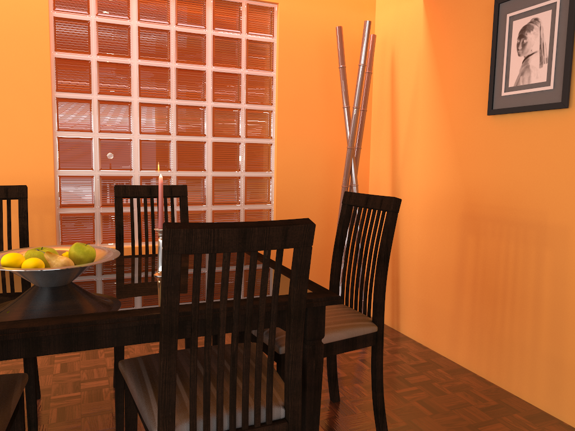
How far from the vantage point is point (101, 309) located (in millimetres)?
1096

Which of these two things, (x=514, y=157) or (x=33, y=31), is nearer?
(x=514, y=157)

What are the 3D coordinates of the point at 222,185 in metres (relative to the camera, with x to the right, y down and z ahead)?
(-0.34, -0.16, 2.60)

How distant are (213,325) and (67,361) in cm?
138

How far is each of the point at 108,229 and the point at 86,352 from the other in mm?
582

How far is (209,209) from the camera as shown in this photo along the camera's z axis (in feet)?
8.48

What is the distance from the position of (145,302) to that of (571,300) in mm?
1446

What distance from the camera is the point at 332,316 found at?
1.59 meters

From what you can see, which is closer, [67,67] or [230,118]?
[67,67]

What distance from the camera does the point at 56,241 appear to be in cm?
230

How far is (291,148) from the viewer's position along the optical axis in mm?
2702

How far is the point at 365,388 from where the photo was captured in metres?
2.01

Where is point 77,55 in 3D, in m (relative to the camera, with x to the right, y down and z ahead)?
(-0.96, -0.73, 2.26)

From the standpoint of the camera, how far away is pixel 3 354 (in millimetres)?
1001

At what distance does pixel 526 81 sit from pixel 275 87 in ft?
4.10

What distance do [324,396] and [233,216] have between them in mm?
1080

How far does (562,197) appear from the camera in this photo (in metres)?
1.76

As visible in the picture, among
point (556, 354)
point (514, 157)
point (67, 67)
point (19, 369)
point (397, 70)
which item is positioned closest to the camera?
point (556, 354)

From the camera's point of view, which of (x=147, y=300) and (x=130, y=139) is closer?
(x=147, y=300)

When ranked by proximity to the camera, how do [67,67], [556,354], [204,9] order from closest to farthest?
[556,354] < [67,67] < [204,9]

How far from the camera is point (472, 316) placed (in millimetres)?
2176

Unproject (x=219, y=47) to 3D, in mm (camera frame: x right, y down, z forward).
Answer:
(-344, -845, 2509)

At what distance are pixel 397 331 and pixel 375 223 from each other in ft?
4.03
